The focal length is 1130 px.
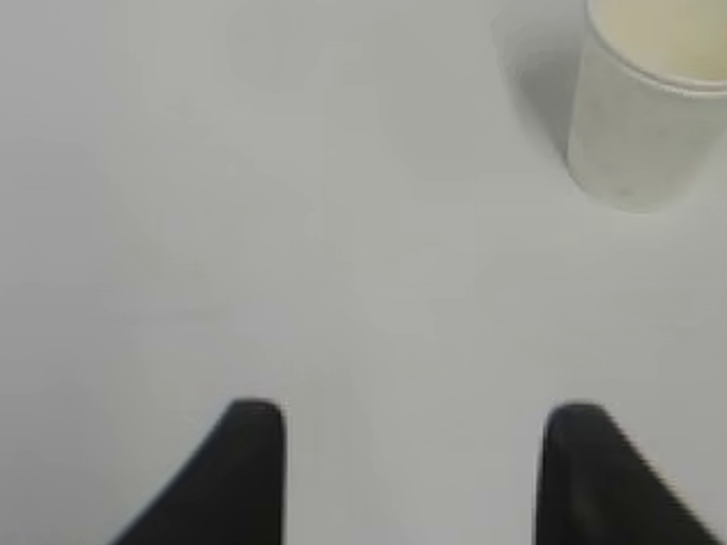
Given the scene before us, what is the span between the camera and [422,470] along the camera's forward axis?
0.384 metres

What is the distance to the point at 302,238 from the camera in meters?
0.434

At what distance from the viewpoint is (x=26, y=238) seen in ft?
1.411

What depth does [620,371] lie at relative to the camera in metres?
0.407

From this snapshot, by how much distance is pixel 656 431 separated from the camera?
393 millimetres

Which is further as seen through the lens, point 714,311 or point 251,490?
point 714,311

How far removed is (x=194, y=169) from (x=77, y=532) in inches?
5.86

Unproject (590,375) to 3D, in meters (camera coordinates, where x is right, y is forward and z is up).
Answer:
(0.081, 0.406, -0.037)

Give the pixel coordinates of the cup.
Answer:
(670,79)

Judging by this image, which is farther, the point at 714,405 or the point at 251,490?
the point at 714,405

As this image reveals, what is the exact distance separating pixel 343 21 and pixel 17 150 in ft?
0.496

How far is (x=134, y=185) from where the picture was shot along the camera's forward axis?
446mm

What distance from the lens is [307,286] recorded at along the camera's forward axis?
42.3 cm

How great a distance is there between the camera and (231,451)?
0.105 meters

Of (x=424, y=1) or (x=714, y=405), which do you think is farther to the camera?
(x=424, y=1)

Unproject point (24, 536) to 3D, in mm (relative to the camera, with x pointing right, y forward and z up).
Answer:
(-105, 368, -81)

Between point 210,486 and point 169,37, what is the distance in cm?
41.7

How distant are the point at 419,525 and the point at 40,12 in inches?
11.06
